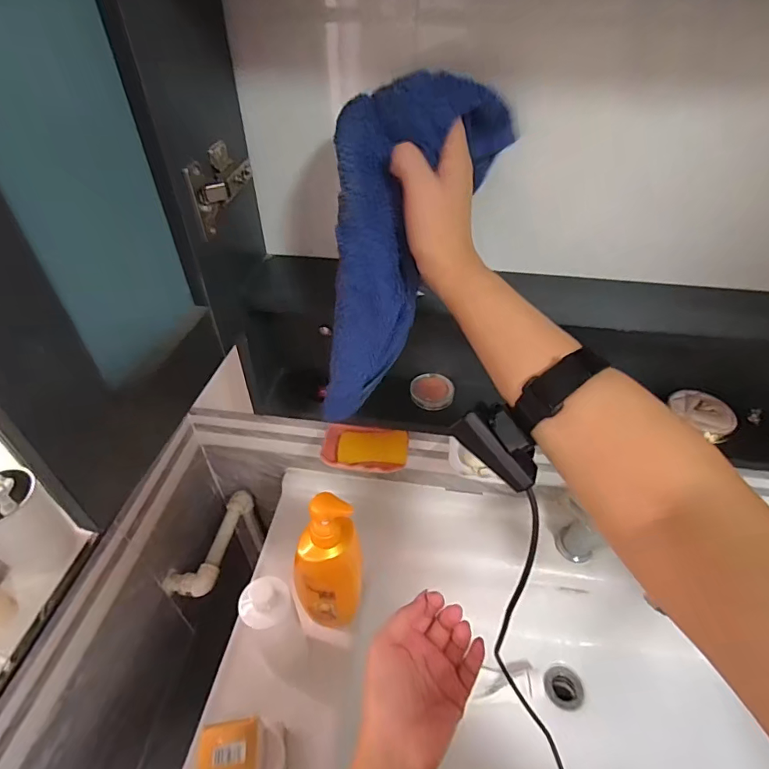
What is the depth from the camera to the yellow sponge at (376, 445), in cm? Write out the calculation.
Opposite edges: (337, 446), (408, 447)
True span parallel to the image plane ≈ 11.0 cm
Span in the image = √((408 − 337)² + (447 − 446)²) = 71 px
Focal length ≈ 450 px
Depth = focal length × true span / span in the image = 450 × 11.0 / 71 = 69.7 cm
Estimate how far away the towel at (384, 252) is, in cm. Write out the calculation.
Opposite edges: (497, 92), (324, 418)
True span parallel to the image plane ≈ 30.9 cm
Span in the image = √((497 − 324)² + (418 − 92)²) = 369 px
Depth = focal length × true span / span in the image = 450 × 30.9 / 369 = 37.7 cm
